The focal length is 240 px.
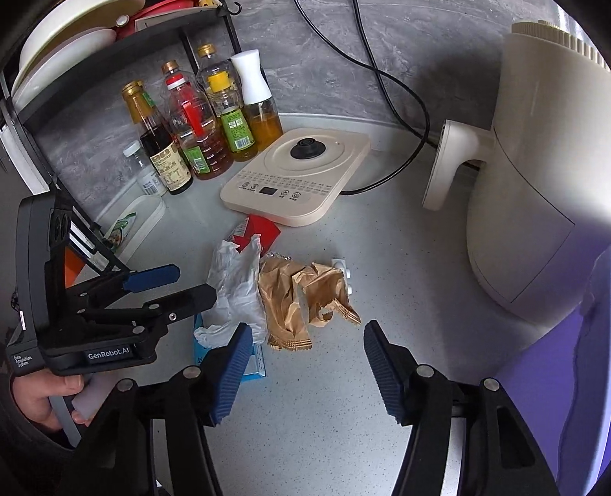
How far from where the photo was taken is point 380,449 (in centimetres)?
13.9

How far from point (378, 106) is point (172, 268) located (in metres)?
0.38

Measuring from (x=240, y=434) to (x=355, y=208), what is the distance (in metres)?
0.29

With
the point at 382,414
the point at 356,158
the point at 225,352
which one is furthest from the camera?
the point at 356,158

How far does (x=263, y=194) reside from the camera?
31.8 cm

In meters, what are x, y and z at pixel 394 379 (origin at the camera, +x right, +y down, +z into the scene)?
(0.030, 0.044, 0.068)

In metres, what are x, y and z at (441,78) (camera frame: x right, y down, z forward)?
(0.191, -0.247, 0.241)

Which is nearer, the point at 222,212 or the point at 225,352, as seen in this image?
the point at 225,352

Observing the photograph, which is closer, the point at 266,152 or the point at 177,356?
the point at 177,356

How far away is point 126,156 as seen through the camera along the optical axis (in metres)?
0.36

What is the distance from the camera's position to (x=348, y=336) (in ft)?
0.69

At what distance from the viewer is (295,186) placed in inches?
12.39

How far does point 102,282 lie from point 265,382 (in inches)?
6.90

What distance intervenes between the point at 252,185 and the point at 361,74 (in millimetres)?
252

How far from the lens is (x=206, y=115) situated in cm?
35.6

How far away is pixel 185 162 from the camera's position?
1.373 ft

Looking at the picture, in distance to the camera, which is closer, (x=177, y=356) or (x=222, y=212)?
(x=177, y=356)

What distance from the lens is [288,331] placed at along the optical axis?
0.18 m

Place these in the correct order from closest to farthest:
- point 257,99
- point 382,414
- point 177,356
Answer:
point 382,414
point 177,356
point 257,99

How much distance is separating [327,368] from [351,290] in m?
0.08

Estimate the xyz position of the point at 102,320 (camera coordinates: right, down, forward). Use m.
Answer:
(-0.121, 0.041, 0.101)

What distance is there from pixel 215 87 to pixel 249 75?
6.1 centimetres

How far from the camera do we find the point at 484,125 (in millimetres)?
251
